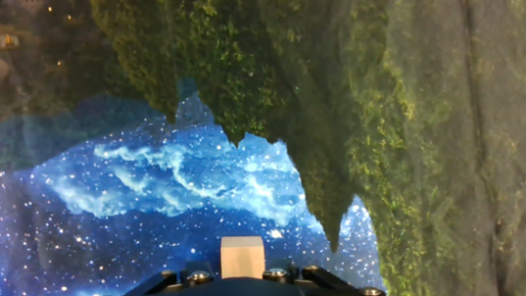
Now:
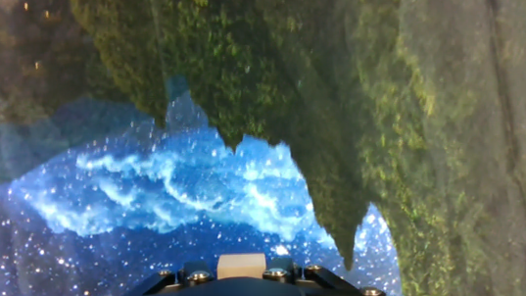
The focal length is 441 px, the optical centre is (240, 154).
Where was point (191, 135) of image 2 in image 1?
[199, 130]
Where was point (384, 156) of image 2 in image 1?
[369, 154]
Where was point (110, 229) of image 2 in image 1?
[123, 212]
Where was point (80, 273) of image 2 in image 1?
[96, 250]
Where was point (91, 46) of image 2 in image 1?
[110, 48]
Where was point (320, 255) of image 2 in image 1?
[310, 238]
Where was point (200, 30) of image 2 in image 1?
[209, 38]
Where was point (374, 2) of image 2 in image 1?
[365, 19]
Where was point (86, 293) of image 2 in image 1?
[101, 268]
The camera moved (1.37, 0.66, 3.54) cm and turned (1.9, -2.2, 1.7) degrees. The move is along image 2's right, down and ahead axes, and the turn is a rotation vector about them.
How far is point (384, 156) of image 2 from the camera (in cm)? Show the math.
In image 1: (369, 154)
Lens distortion: small
Without the rotation = (369, 154) rotated by (-1.9, 2.2, -1.7) degrees = (388, 165)
Parallax in y = 165 - 156 = 9 px, too small to triangulate
Estimated depth ≈ 28.8 cm
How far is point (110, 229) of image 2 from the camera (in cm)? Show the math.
In image 1: (123, 212)
Lens distortion: small
Without the rotation = (123, 212) rotated by (-1.9, 2.2, -1.7) degrees = (142, 230)
Parallax in x = 142 - 110 = 32 px
Pixels from centre = 142 - 240 = -98 px
Depth = (focal length · move right - pixels from centre · move ahead) / parallax = (441 · 1.37 - (-98) · 3.54) / 32 = (604.17 - (-346.92)) / 32 = 951.09 / 32 = 29.7 cm
